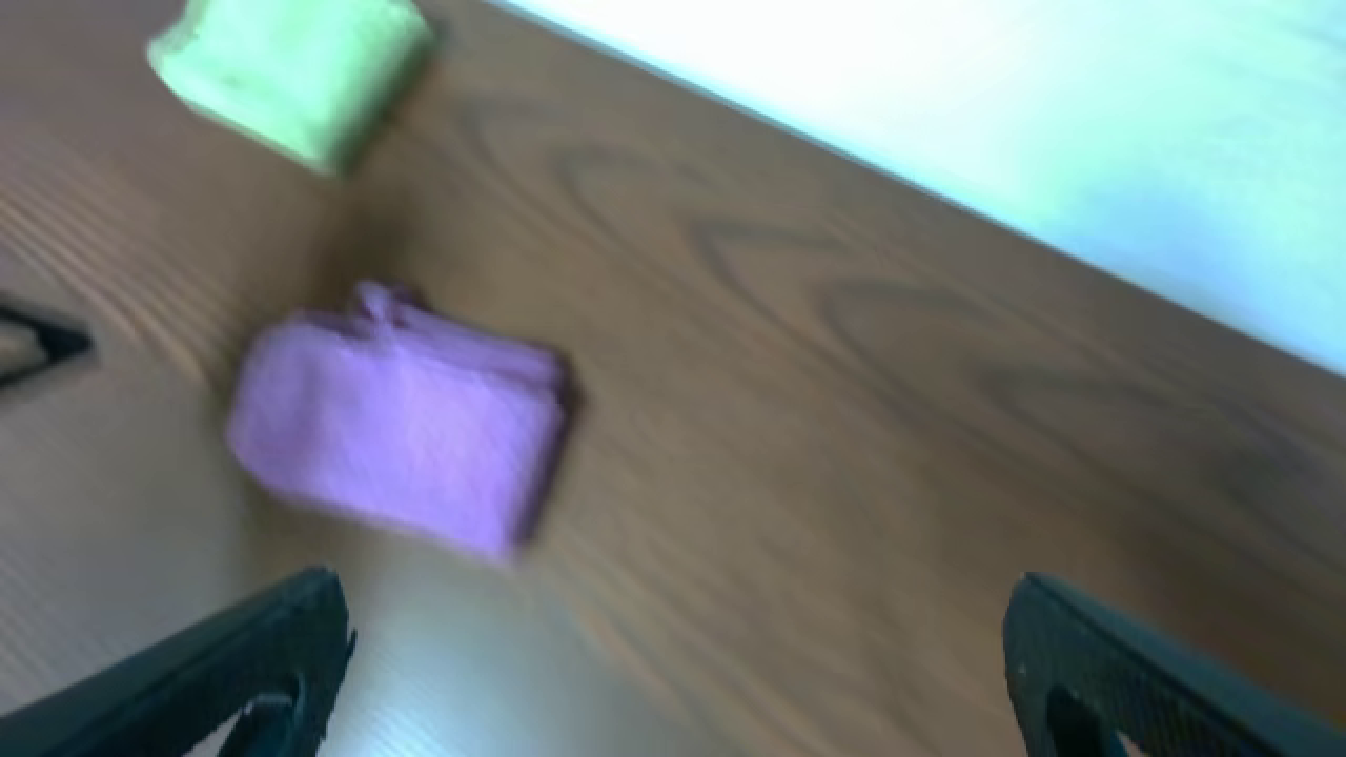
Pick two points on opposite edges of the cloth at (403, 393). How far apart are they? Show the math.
Real span: about 12.6 cm
Edges: (366, 519), (428, 314)
Span in pixels = sqrt((428 - 366)^2 + (519 - 314)^2) = 214 px
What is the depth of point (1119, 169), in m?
0.389
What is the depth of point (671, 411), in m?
0.399
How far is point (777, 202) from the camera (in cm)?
45.0
